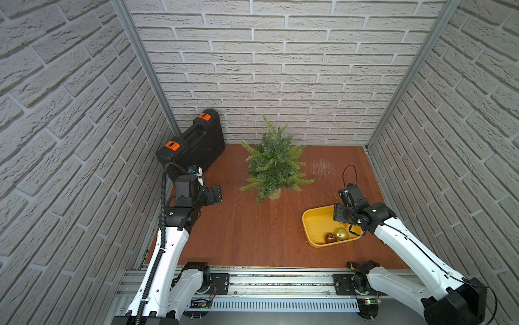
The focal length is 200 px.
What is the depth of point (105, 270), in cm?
68.1
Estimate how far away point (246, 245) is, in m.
0.86
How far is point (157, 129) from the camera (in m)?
0.99
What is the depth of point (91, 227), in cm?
61.8
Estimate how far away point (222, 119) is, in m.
1.12
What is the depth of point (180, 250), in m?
0.49
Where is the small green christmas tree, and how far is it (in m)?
(272, 167), 0.828 m
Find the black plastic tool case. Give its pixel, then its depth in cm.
(199, 144), 93.5 cm
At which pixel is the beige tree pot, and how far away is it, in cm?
(277, 194), 97.0 cm
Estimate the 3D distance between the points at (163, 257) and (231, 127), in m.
0.85
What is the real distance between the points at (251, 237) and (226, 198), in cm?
24.1
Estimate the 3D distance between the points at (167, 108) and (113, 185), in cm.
49.9
